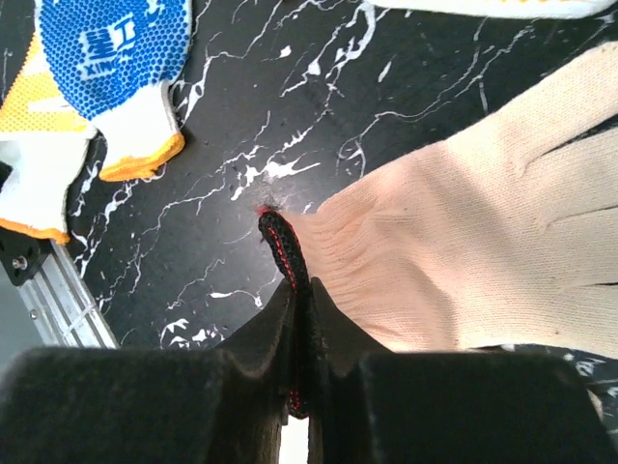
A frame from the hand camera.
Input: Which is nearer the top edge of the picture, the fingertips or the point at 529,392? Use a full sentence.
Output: The fingertips are nearer the top of the picture than the point at 529,392.
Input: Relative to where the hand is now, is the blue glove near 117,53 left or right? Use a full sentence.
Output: In the photo, the blue glove near 117,53 is found to the left of the gripper.
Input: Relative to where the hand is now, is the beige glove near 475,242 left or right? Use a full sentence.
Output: In the photo, the beige glove near 475,242 is found to the right of the gripper.
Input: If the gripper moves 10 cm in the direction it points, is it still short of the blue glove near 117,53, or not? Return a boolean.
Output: true
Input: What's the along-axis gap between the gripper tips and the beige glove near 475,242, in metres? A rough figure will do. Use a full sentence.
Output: Along where the gripper points, the separation between its tips and the beige glove near 475,242 is 0.03 m.
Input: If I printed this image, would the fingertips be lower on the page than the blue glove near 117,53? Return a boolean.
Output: True.
